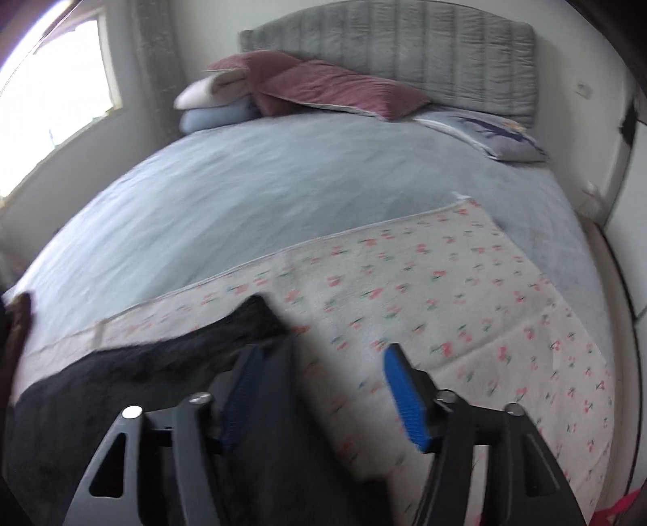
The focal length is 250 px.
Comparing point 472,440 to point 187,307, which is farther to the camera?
point 187,307

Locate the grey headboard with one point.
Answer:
[387, 48]

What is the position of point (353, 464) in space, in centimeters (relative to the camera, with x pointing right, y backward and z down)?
(2.0, -13.9, 12.8)

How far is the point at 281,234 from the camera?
31.7 cm

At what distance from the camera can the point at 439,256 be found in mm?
263

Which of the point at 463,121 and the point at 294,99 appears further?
the point at 294,99

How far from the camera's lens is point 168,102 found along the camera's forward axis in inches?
55.11

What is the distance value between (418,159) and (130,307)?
0.584 m

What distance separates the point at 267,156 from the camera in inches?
21.55

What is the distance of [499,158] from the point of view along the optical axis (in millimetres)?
438

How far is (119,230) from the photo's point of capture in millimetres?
433

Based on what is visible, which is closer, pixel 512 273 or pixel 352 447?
pixel 352 447

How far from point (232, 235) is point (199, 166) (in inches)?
17.46

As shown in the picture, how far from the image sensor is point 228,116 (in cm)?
97.4

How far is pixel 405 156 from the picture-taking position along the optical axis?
47.1 cm

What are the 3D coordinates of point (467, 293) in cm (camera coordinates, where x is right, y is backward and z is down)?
(14.7, -22.6, 1.2)

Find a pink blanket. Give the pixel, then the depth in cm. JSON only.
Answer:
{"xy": [323, 87], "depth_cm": 80.2}

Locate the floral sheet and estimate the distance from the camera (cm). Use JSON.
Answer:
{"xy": [464, 291], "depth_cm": 22.7}

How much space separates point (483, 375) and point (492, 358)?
21 mm

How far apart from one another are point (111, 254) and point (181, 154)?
61.2cm
